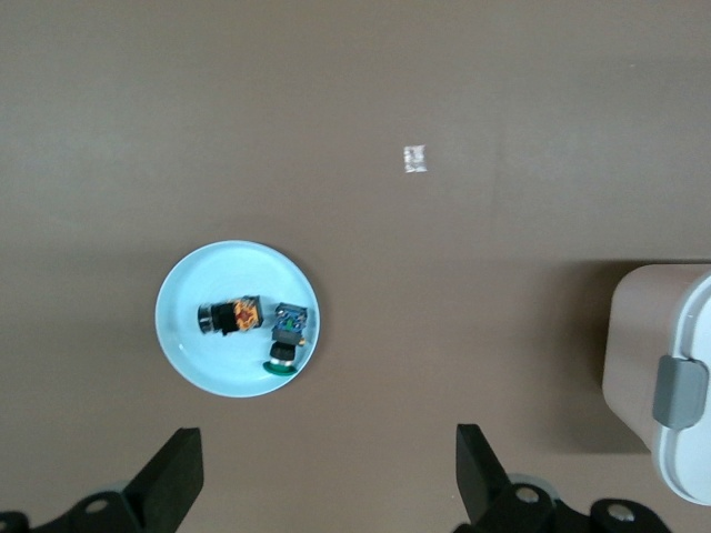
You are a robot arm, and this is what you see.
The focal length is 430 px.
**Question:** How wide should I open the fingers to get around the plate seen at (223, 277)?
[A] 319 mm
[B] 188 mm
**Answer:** B

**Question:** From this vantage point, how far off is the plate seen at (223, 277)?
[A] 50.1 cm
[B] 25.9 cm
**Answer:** A

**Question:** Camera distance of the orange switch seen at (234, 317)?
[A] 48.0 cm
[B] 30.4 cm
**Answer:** A

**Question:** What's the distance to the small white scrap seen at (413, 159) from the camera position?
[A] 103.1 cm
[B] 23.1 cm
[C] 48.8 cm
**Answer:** C

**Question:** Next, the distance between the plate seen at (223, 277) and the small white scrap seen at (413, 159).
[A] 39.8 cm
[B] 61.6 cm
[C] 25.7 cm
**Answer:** C

